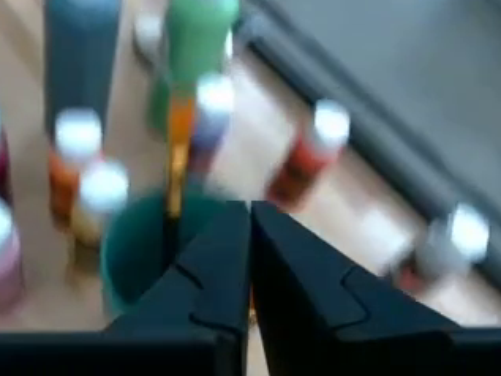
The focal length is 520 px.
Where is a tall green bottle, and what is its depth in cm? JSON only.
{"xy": [204, 7], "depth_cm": 34.4}
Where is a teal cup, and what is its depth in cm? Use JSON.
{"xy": [130, 244], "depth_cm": 26.8}
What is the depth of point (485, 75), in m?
2.170
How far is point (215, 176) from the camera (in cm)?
43.1
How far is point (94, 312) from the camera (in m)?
0.340
